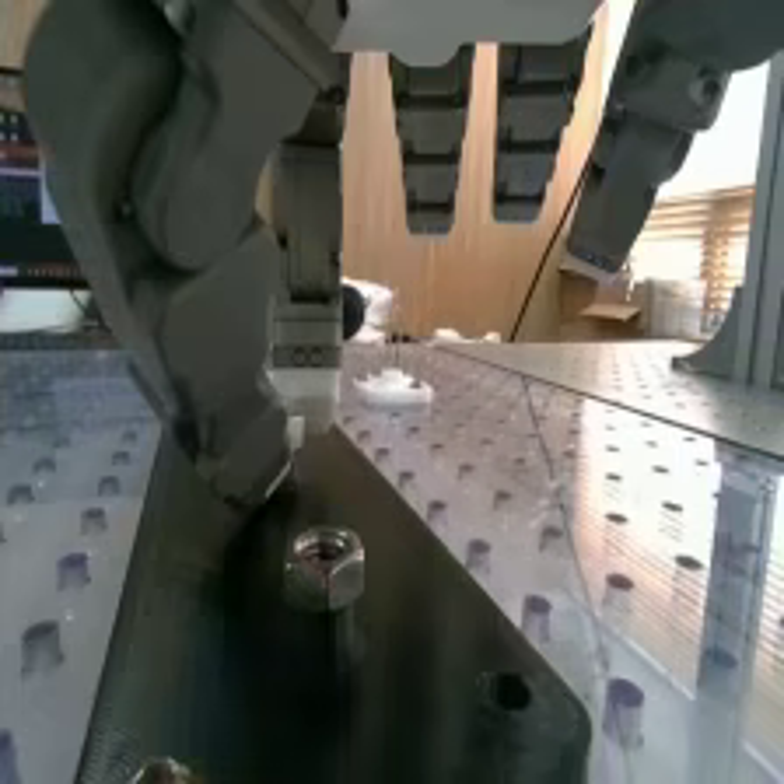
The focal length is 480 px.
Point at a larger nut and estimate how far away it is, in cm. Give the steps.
Position in the image: (323, 568)
Opposite edges: (288, 570), (362, 570)
Apparent size = 362 − 288 = 74 px
Actual size ≈ 1.2 cm
Distance = focal length × actual size ÷ apparent size = 480 × 1.2 ÷ 74 = 7.8 cm
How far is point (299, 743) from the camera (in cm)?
6.7
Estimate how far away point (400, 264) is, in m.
2.786
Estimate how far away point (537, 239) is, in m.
3.247
